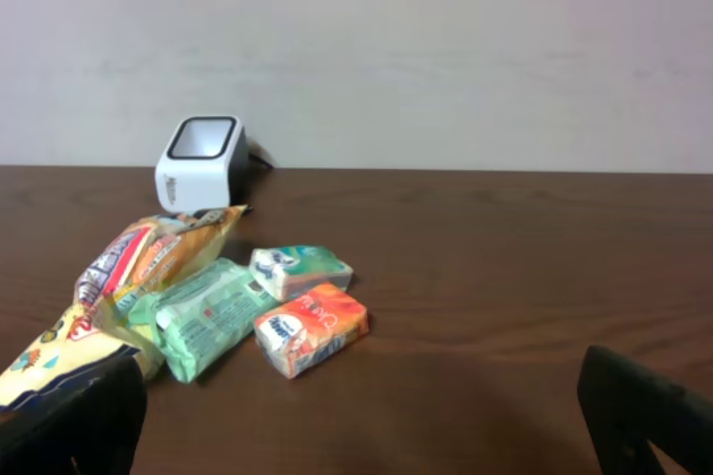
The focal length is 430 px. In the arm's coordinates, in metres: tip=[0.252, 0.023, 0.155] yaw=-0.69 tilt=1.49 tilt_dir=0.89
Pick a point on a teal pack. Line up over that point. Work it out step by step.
Teal pack: pixel (300, 268)
Spot straight below the gripper: below the picture
Error right in the picture ≈ -0.047 m
Error up in the picture ≈ 0.218 m
Picture right, in the arm's axes = (cos(yaw), sin(yaw)) = (cos(-0.69), sin(-0.69)) = (0.771, -0.637)
Picture up, in the arm's axes = (-sin(yaw), cos(yaw)) = (0.637, 0.771)
Move = error right × picture right + error up × picture up = -0.047 × (0.771, -0.637) + 0.218 × (0.637, 0.771) = (0.103, 0.198) m
Target = tip + move = (0.252, 0.023) + (0.103, 0.198) = (0.355, 0.221) m
Distance to move = √(0.103² + 0.198²) = 0.223 m
Lined up to begin with (within 0.02 m)? 0.223 ≥ 0.02, so no
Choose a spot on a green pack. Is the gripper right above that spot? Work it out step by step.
Green pack: pixel (205, 314)
Spot straight below the gripper: below the picture
Error right in the picture ≈ -0.112 m
Error up in the picture ≈ 0.173 m
Picture right, in the arm's axes = (cos(yaw), sin(yaw)) = (cos(-0.69), sin(-0.69)) = (0.771, -0.637)
Picture up, in the arm's axes = (-sin(yaw), cos(yaw)) = (0.637, 0.771)
Move = error right × picture right + error up × picture up = -0.112 × (0.771, -0.637) + 0.173 × (0.637, 0.771) = (0.024, 0.205) m
Target = tip + move = (0.252, 0.023) + (0.024, 0.205) = (0.276, 0.228) m
Distance to move = √(0.024² + 0.205²) = 0.206 m
Lined up (within 0.02 m)? 0.206 ≥ 0.02, so no
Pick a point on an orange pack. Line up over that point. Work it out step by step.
Orange pack: pixel (313, 327)
Spot straight below the gripper: below the picture
Error right in the picture ≈ -0.033 m
Error up in the picture ≈ 0.163 m
Picture right, in the arm's axes = (cos(yaw), sin(yaw)) = (cos(-0.69), sin(-0.69)) = (0.771, -0.637)
Picture up, in the arm's axes = (-sin(yaw), cos(yaw)) = (0.637, 0.771)
Move = error right × picture right + error up × picture up = -0.033 × (0.771, -0.637) + 0.163 × (0.637, 0.771) = (0.078, 0.147) m
Target = tip + move = (0.252, 0.023) + (0.078, 0.147) = (0.330, 0.170) m
Distance to move = √(0.078² + 0.147²) = 0.166 m
Lined up to begin with (within 0.02 m)? 0.166 ≥ 0.02, so no
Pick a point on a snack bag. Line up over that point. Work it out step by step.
Snack bag: pixel (119, 285)
Spot straight below the gripper: below the picture
Error right in the picture ≈ -0.174 m
Error up in the picture ≈ 0.184 m
Picture right, in the arm's axes = (cos(yaw), sin(yaw)) = (cos(-0.69), sin(-0.69)) = (0.771, -0.637)
Picture up, in the arm's axes = (-sin(yaw), cos(yaw)) = (0.637, 0.771)
Move = error right × picture right + error up × picture up = -0.174 × (0.771, -0.637) + 0.184 × (0.637, 0.771) = (-0.017, 0.253) m
Target = tip + move = (0.252, 0.023) + (-0.017, 0.253) = (0.235, 0.276) m
Distance to move = √((-0.017)² + 0.253²) = 0.254 m
Lined up to begin with (within 0.02 m)? 0.254 ≥ 0.02, so no
